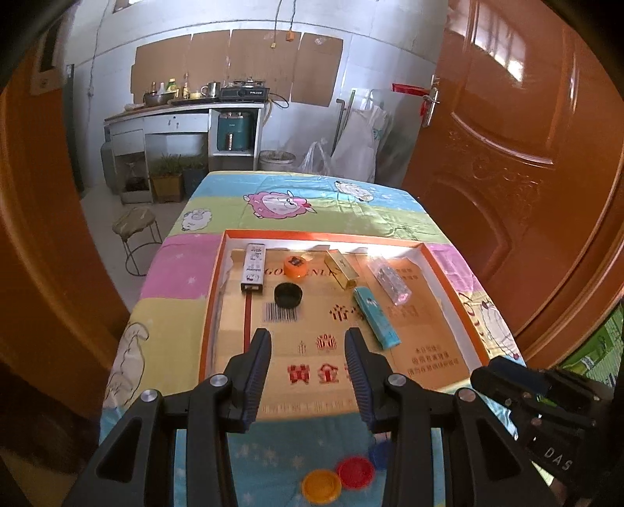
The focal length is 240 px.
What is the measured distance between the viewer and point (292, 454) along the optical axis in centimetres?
15.4

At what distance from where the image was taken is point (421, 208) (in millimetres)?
548

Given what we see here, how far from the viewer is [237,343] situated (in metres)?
0.215

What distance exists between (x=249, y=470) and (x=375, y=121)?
1.510 m

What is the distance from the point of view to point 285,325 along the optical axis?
0.781 feet

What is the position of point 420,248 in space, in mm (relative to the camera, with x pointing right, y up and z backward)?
(177, 39, -354)

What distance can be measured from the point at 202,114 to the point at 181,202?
2.278ft

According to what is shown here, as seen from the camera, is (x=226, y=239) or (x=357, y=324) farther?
(x=226, y=239)

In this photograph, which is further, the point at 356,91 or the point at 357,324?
the point at 356,91

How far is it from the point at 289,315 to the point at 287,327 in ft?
0.050

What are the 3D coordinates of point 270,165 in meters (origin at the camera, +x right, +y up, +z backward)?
(-0.284, 0.784, -1.606)

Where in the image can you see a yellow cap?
(322,486)

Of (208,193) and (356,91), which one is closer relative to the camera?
(208,193)

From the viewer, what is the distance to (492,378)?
0.376ft

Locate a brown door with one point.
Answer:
(519, 156)

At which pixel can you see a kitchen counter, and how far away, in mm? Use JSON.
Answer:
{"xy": [187, 113], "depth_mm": 1127}

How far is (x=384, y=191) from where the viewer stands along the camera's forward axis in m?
0.576

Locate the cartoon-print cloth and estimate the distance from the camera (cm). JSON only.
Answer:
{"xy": [168, 332], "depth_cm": 21.0}

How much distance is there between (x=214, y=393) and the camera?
6.9cm

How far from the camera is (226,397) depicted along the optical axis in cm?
7.3

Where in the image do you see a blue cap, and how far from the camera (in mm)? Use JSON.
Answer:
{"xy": [379, 452], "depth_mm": 153}

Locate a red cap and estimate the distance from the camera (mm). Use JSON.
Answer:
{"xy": [356, 472], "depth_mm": 142}

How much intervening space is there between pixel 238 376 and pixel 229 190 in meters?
0.449
